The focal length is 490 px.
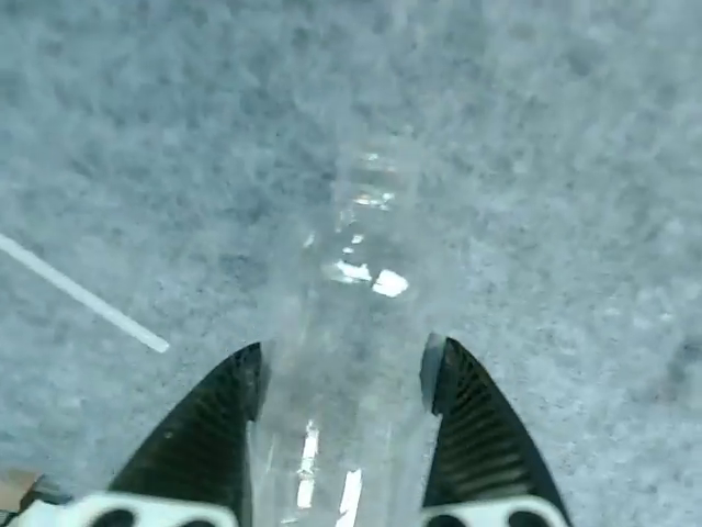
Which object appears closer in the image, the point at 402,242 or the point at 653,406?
the point at 402,242

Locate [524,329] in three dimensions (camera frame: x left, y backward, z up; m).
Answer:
(-0.045, -0.138, -0.018)

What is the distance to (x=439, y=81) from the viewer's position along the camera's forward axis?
112 mm

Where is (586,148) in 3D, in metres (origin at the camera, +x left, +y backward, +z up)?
(-0.053, -0.118, 0.027)

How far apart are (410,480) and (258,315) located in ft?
0.22

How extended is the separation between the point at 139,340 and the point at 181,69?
7.5cm

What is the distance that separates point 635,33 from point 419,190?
0.06 m

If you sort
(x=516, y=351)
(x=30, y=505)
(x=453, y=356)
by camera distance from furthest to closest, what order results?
1. (x=30, y=505)
2. (x=516, y=351)
3. (x=453, y=356)

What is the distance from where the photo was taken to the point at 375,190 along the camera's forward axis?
12.2 centimetres

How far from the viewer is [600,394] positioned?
0.14 meters

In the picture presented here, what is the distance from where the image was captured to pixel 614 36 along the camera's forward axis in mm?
108

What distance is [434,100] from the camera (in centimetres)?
11.4

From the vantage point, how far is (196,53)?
0.11 m

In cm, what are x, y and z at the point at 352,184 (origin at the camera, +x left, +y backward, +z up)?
(0.3, -12.1, 1.9)

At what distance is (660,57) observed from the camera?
10.9 cm

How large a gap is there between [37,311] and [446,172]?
4.62 inches

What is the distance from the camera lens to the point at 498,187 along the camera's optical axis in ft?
0.40

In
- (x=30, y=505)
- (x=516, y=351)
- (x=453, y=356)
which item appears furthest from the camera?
(x=30, y=505)

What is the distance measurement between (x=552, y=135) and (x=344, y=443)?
0.10m

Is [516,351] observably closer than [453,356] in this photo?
No

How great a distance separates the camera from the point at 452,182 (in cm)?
12.1

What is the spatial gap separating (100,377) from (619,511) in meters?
0.17
